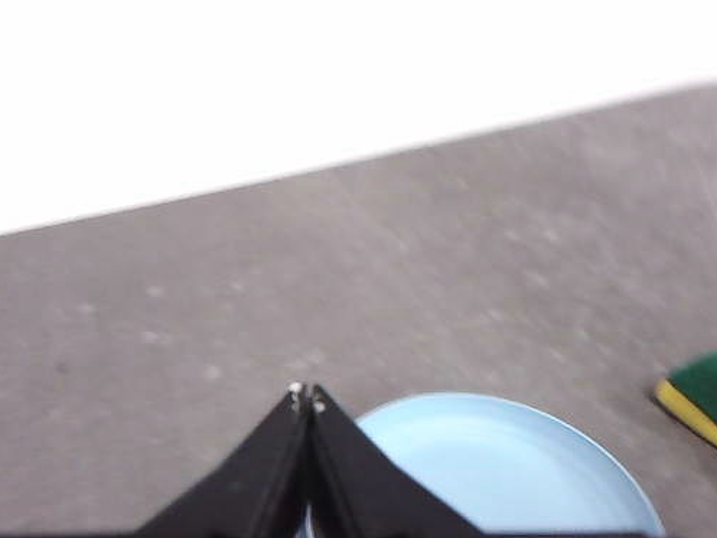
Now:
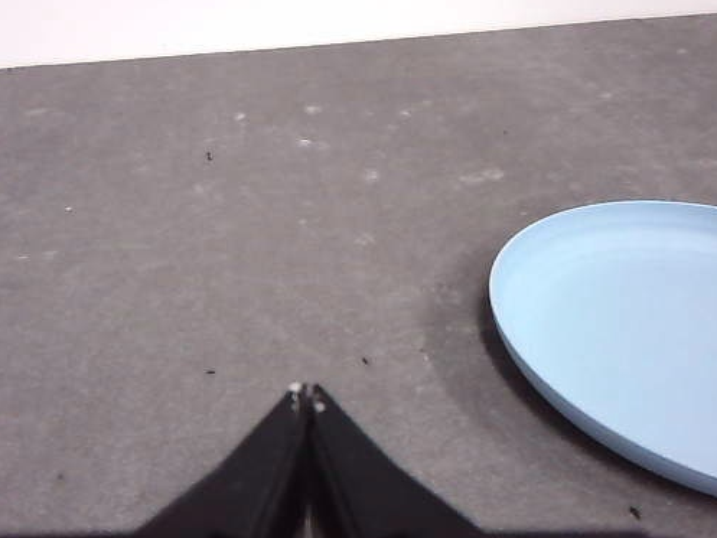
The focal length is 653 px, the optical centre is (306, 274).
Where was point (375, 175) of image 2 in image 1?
[216, 371]
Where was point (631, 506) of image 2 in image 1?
out of view
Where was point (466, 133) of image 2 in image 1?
[291, 307]
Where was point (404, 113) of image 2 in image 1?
[237, 286]
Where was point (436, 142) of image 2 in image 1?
[266, 321]
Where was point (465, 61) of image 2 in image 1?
[286, 212]
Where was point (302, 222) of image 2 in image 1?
[155, 442]
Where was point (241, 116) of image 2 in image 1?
[88, 307]
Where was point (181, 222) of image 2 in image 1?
[43, 461]
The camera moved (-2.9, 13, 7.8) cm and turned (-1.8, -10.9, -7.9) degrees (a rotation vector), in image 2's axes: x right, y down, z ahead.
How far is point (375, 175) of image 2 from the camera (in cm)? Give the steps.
Match in image 1: (216, 371)
Lens distortion: small
Without the rotation = (216, 371) rotated by (1.8, 10.9, 7.9) degrees = (330, 345)
Parallax in y = 345 - 175 = 170 px
Pixels from centre = 345 - 274 = 71 px
Depth = (focal length × move down - pixels from centre × move ahead) / parallax = (653 × 13 - 71 × 7.8) / 170 = (8489 - 553.8) / 170 = 7935.2 / 170 = 46.7 cm
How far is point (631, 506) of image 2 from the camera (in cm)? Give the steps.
Match in image 1: out of view, so can't triangulate
Depth by eye ≈ 23.9 cm
